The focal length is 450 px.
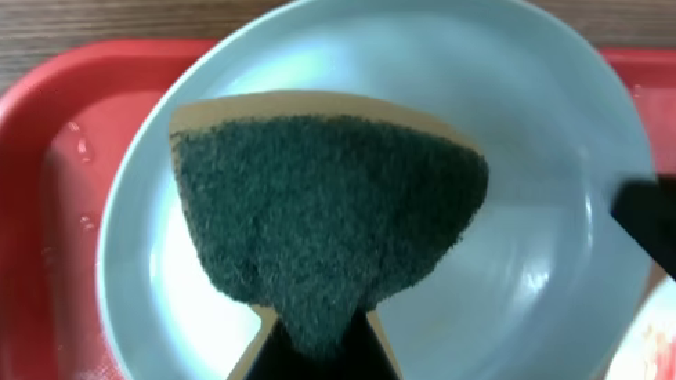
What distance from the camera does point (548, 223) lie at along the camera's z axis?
17.9 cm

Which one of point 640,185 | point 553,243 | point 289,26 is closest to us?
point 289,26

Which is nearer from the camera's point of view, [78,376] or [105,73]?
[105,73]

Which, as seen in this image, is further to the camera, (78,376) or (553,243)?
(553,243)

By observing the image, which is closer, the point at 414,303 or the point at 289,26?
the point at 289,26

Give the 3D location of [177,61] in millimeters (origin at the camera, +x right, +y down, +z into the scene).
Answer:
(-49, -40, 135)

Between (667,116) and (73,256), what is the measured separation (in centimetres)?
25.0

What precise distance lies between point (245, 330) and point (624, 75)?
0.182 meters

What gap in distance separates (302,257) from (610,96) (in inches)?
5.18

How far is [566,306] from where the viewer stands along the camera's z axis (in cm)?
17.9

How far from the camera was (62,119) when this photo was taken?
0.457 feet

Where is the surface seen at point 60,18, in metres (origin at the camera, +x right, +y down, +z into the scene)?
(-0.088, -0.054, 0.137)

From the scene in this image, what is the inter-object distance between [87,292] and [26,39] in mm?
86

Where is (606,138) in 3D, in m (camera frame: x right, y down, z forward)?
(0.095, -0.018, 0.160)

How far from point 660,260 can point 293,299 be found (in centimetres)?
13.8

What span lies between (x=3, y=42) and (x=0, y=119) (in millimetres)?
29

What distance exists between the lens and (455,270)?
7.03 inches

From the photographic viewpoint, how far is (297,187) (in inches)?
2.70

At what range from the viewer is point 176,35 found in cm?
14.6

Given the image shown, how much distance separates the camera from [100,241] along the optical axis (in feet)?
0.448

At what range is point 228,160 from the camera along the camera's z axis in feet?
0.219

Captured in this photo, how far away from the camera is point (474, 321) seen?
18.4cm

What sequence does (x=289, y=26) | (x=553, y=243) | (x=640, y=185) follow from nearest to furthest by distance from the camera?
(x=289, y=26)
(x=640, y=185)
(x=553, y=243)
